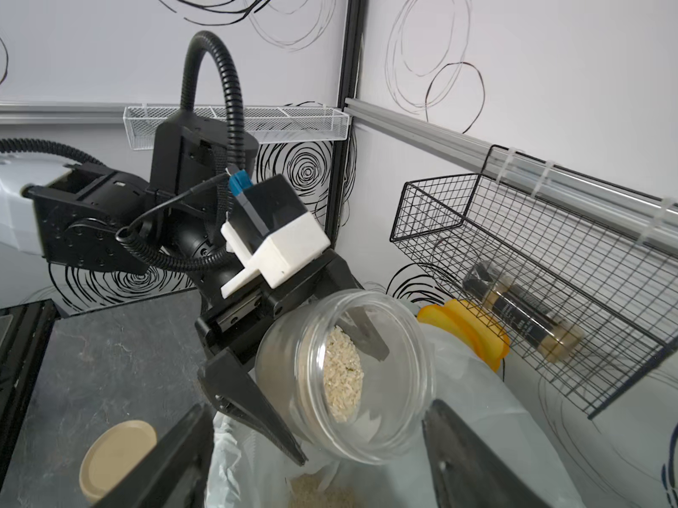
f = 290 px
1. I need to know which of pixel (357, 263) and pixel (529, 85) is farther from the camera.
pixel (357, 263)
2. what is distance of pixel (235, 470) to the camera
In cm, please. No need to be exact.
19 cm
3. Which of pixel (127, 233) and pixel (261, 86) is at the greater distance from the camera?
pixel (261, 86)
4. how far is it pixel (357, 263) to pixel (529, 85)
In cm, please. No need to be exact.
56 cm
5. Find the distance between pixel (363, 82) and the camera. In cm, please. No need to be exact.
69 cm
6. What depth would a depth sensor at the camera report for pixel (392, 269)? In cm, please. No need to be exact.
73 cm
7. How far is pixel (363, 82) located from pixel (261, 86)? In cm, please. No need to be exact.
24 cm
